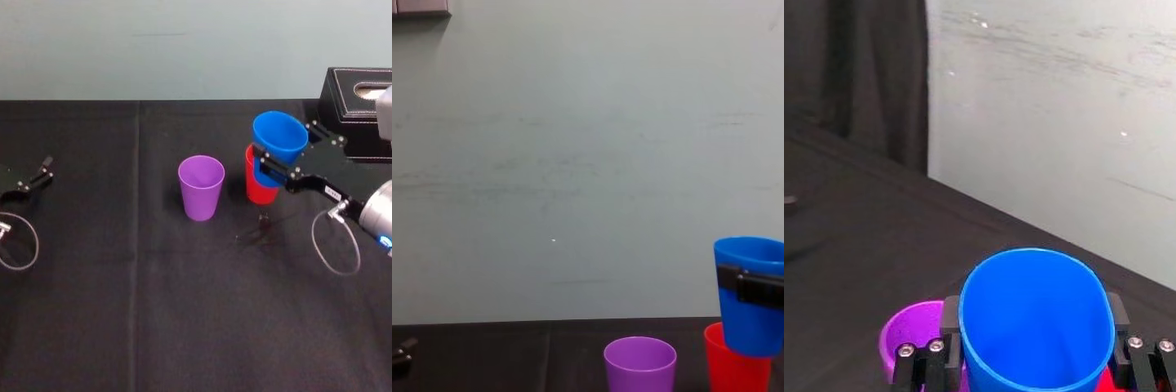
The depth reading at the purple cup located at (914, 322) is 30.8 cm.
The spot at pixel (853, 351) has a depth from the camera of 37.1 cm.
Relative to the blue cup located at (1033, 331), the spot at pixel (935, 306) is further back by 11.6 cm.
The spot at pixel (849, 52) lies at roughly 87.7 cm from the camera.
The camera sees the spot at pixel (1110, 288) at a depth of 45.0 cm.
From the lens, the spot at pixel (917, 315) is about 30.7 cm away.
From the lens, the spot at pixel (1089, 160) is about 79.2 cm away.
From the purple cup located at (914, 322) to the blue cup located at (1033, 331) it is 13.7 cm.
